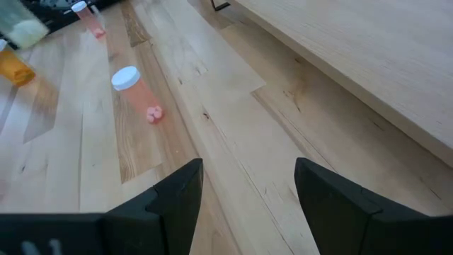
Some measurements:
Prompt: Going 5 cm along the direction the fingers point: short of the pink bottle @ 128,83 still?
Response: yes

Prompt: Sideways, where's the pink bottle @ 128,83 compared to the fingertips?
Response: left 10.6 cm

